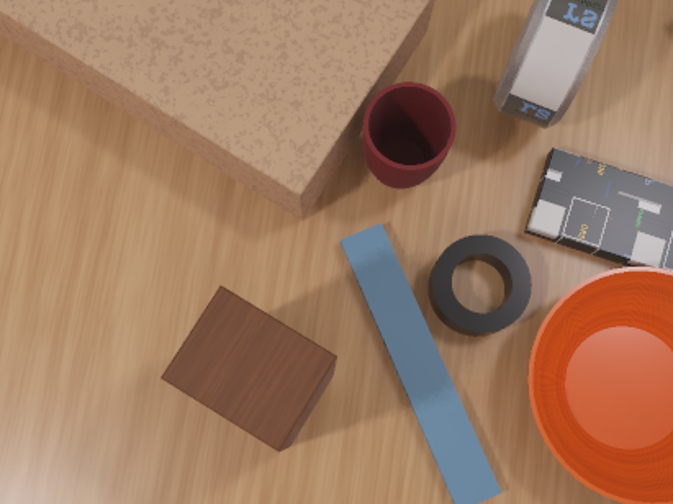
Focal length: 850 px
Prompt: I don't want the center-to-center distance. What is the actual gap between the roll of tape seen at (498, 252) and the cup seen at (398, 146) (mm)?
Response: 36

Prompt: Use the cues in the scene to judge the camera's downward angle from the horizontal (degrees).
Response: 78

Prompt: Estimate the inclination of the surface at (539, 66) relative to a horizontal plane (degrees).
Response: 46

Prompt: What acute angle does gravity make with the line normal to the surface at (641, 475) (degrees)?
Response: 50

